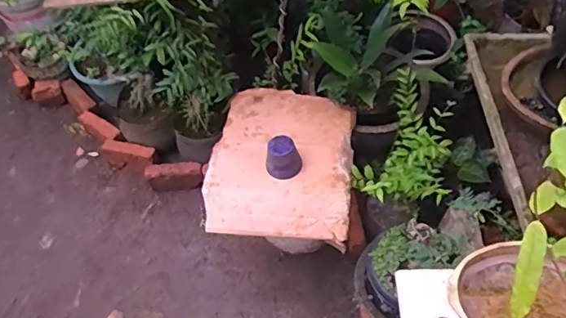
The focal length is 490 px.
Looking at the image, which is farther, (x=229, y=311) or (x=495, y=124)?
(x=229, y=311)

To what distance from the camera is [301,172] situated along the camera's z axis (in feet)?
4.42

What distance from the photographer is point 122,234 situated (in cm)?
170.2

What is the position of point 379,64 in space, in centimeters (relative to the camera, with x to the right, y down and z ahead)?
(30.2, -29.4, 153.6)

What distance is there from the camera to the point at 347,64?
1574mm

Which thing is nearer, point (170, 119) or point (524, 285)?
point (524, 285)

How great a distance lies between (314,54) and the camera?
1788 millimetres

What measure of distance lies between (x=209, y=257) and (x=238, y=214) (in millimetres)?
370

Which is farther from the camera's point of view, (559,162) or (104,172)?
(104,172)

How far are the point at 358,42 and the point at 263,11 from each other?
0.35 meters

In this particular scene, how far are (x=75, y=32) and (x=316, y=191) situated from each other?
1.03 m

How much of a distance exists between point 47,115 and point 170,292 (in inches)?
37.14

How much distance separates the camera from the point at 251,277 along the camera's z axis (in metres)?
1.58

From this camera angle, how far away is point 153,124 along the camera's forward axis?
1.76 meters

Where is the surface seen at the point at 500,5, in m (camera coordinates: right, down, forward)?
(0.798, -0.564, 1.801)

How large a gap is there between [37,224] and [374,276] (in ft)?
3.93

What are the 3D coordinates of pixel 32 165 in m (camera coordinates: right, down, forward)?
(-0.969, 0.025, 1.896)

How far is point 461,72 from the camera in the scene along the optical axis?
4.894ft

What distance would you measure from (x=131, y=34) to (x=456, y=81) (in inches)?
39.88

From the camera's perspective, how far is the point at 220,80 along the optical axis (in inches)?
61.58

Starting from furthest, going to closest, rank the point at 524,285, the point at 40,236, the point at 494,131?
the point at 40,236 → the point at 494,131 → the point at 524,285

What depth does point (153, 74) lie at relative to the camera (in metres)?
1.64

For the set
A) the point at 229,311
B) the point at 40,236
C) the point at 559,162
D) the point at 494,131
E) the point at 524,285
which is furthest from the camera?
the point at 40,236
